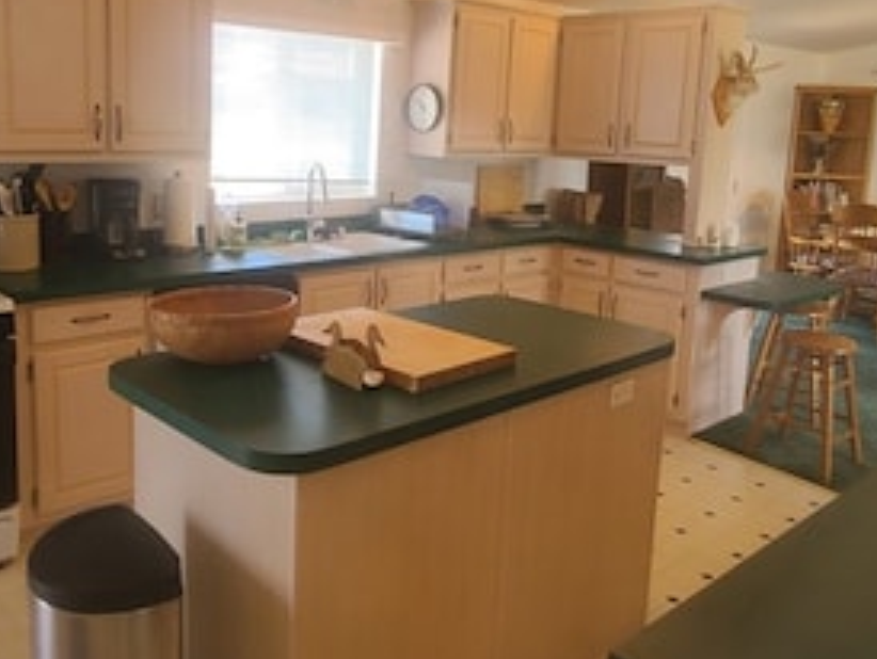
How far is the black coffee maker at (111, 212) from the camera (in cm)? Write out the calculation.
Opposite edges: (116, 176), (116, 256)
True span ≈ 32.7 cm
Span in pixels = 256 - 176 = 80 px
Focal length ≈ 810 px
Depth = focal length * true span / span in pixels = 810 * 32.7 / 80 = 331.1 cm
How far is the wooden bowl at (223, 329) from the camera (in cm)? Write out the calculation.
Opposite edges: (148, 319), (297, 319)
True span ≈ 34.0 cm
Span in pixels = 297 - 148 = 149 px
Depth = focal length * true span / span in pixels = 810 * 34.0 / 149 = 184.8 cm
